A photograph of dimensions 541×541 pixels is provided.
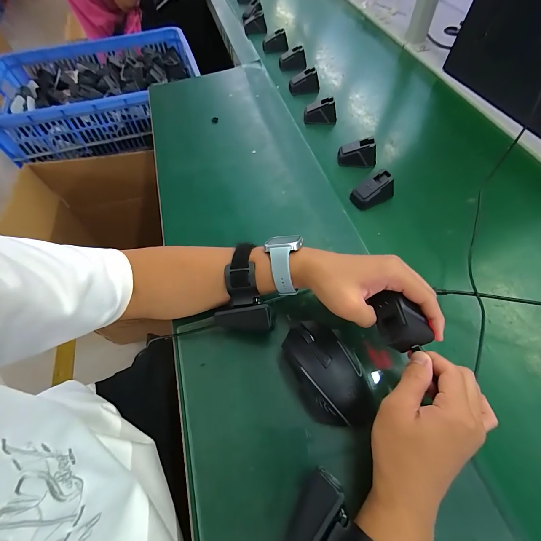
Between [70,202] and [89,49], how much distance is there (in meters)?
0.56

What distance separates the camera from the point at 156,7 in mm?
1216

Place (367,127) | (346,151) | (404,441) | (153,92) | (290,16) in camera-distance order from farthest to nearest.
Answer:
(290,16) > (153,92) > (367,127) > (346,151) > (404,441)

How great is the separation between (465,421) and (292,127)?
0.56 m

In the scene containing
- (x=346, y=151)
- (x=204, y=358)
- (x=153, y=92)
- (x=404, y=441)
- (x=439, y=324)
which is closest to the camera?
(x=404, y=441)

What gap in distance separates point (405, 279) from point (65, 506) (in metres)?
0.35

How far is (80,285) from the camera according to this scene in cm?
26.7

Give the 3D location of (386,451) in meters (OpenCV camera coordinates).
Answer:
(0.096, 0.149, 0.230)

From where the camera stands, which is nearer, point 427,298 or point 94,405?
point 427,298

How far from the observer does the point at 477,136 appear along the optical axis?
19.03 inches

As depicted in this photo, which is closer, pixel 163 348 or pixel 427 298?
pixel 427 298

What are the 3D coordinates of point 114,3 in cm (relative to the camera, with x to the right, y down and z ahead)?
(-57.8, -99.0, 103.4)

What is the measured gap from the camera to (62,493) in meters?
0.23

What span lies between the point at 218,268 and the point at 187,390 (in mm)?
154

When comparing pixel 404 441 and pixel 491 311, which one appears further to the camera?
pixel 491 311

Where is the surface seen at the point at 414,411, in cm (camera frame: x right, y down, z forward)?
(12.2, 11.9, 23.6)

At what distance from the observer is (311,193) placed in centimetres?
47.7

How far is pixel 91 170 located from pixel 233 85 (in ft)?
1.65

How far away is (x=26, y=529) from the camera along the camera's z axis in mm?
204

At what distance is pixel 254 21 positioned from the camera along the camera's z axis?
0.82 meters

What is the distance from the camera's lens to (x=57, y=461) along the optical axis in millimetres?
240

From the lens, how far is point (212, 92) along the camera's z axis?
66.0 cm

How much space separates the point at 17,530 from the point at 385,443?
0.927ft
